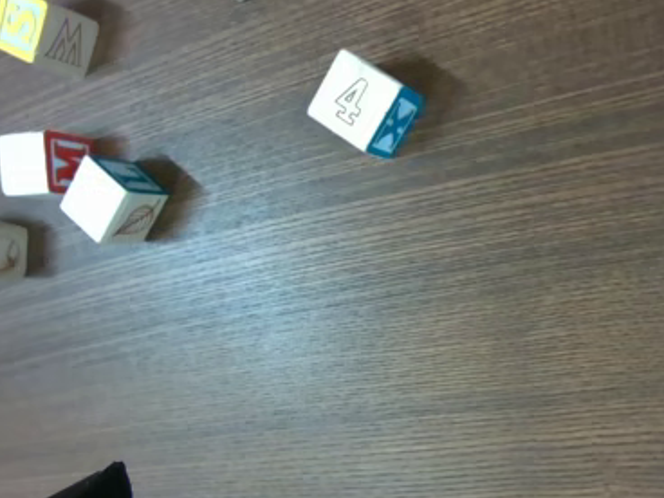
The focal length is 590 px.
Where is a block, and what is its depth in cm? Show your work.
Position in the image: (365, 107)
Opposite edges: (323, 81), (408, 133)
Span in pixels = √((408 - 323)² + (133 - 81)²) = 100 px
True span ≈ 4.0 cm
Depth = focal length · true span / span in pixels = 590 · 4.0 / 100 = 23.6 cm
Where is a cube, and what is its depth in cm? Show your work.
Position in the image: (44, 33)
Opposite edges: (31, 62), (55, 5)
Span in pixels = √((55 - 31)² + (62 - 5)²) = 62 px
True span ≈ 2.9 cm
Depth = focal length · true span / span in pixels = 590 · 2.9 / 62 = 27.6 cm
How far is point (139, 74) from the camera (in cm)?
29.4
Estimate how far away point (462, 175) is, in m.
0.250
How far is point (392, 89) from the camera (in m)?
0.224
